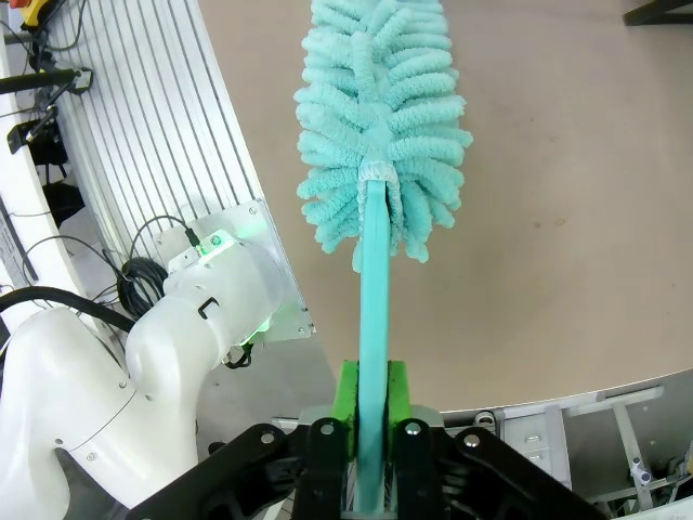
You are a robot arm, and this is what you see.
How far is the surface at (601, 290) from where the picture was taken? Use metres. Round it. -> 0.34 metres.
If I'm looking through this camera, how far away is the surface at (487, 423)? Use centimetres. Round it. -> 142 centimetres.
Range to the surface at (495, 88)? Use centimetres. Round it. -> 30 centimetres.
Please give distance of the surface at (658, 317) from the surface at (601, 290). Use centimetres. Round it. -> 9 centimetres.
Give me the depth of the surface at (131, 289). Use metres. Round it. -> 0.72 metres.
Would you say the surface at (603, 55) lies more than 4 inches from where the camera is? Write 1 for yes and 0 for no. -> 1
